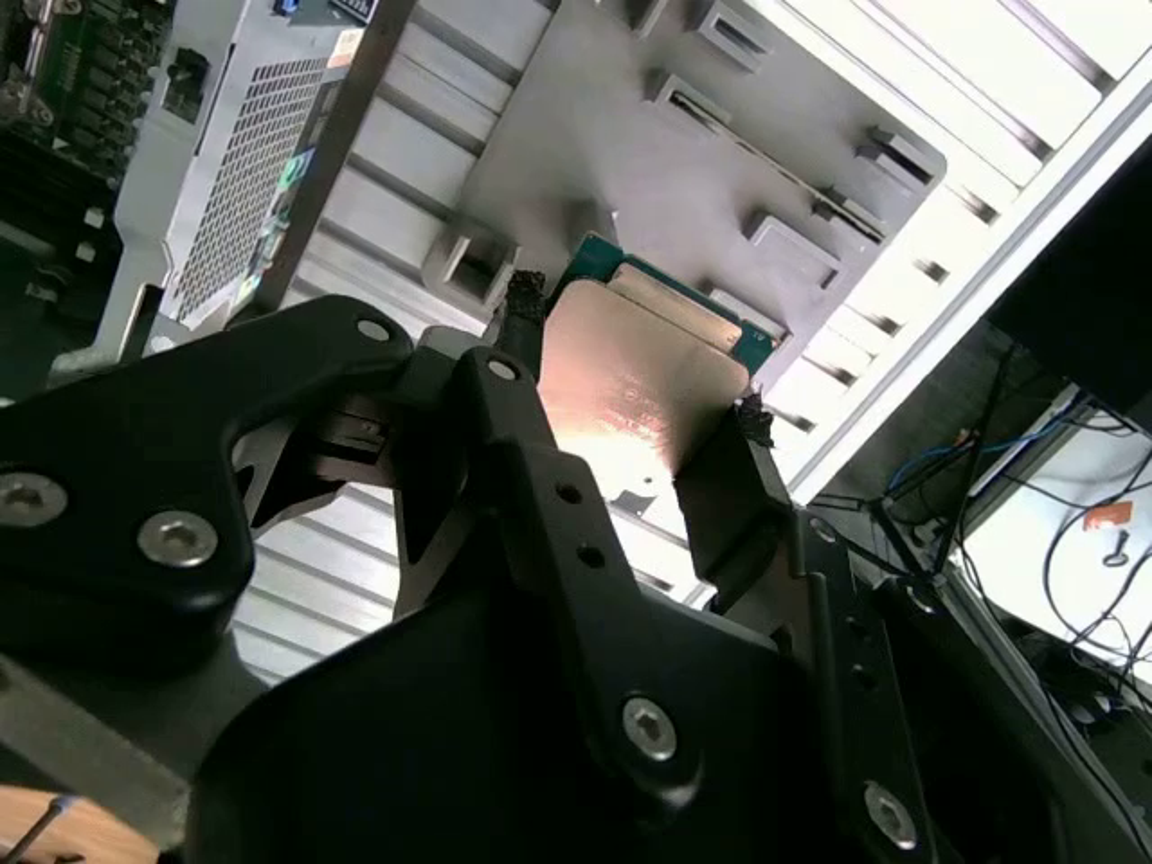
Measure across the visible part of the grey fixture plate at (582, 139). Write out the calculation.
Physical size ≈ 21.5 cm
Edge pixels: (522, 79), (872, 262)
Size in pixels = √((872 − 522)² + (262 − 79)²) = 395 px
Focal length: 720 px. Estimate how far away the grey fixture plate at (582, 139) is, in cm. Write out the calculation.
Depth = focal length × physical size ÷ size in pixels = 720 × 21.5 ÷ 395 = 39.2 cm
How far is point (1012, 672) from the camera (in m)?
1.213
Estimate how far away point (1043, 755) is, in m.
0.089
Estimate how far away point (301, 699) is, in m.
0.058
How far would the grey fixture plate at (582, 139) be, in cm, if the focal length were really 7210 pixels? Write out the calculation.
Depth = focal length × physical size ÷ size in pixels = 7210 × 21.5 ÷ 395 = 392.4 cm
